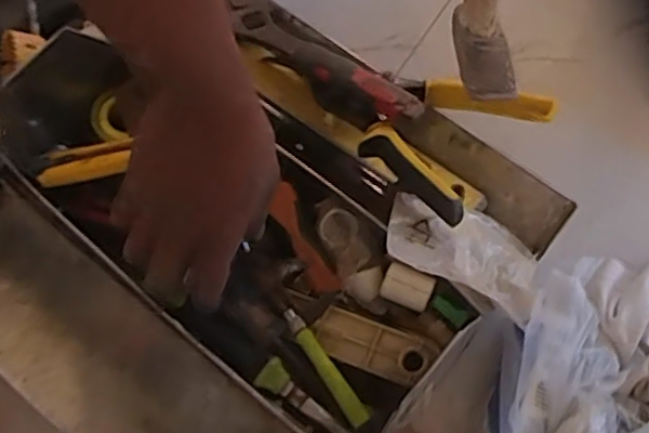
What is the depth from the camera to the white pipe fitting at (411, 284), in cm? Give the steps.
Opposite edges: (383, 277), (431, 296)
Real size across the view: about 3.8 cm
Size in the image = sqrt((431 - 383)^2 + (296 - 277)^2) = 52 px
Focal length: about 670 px
Depth = focal length * real size / size in the image = 670 * 3.8 / 52 = 49.0 cm
